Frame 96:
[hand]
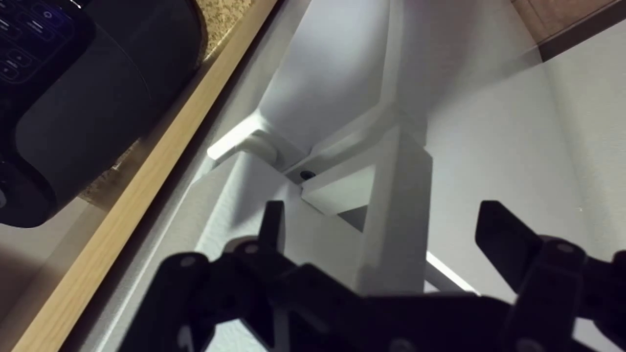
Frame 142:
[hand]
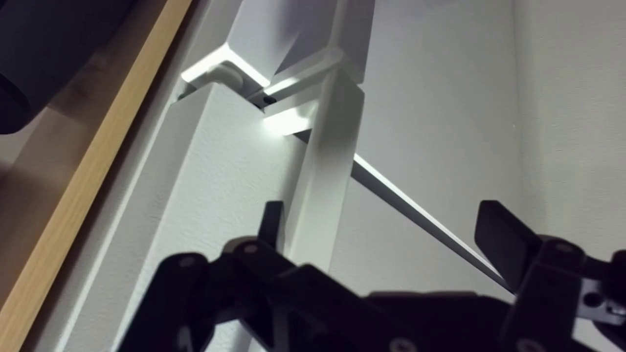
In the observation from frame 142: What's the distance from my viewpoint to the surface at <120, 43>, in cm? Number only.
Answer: 39.3
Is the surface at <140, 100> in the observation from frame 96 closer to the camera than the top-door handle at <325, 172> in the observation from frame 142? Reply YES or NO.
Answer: NO
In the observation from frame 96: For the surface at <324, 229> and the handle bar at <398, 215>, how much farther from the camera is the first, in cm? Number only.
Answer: 6.9
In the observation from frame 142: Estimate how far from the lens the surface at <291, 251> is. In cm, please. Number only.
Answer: 16.2
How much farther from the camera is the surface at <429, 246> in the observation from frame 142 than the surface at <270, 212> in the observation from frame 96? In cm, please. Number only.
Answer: 28.9
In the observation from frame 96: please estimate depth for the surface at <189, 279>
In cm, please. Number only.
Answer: 9.9
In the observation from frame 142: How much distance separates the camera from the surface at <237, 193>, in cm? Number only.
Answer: 22.3
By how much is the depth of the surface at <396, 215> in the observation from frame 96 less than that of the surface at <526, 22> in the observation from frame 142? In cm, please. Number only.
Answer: 92.2
